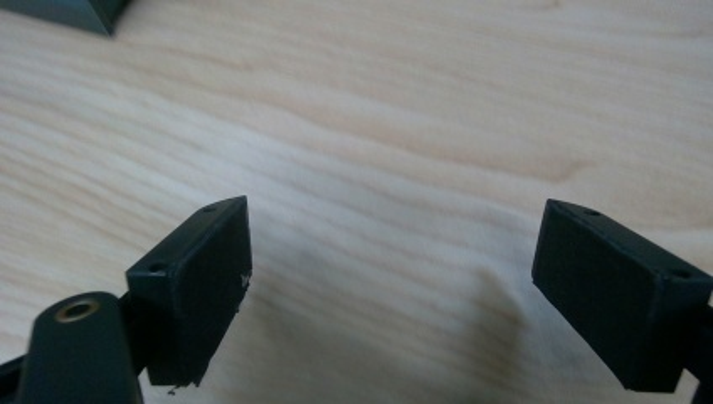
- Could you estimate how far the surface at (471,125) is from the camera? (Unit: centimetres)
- 14.2 centimeters
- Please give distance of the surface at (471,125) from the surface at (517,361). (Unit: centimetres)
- 8.4 centimeters
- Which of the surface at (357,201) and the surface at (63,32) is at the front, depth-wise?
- The surface at (357,201)
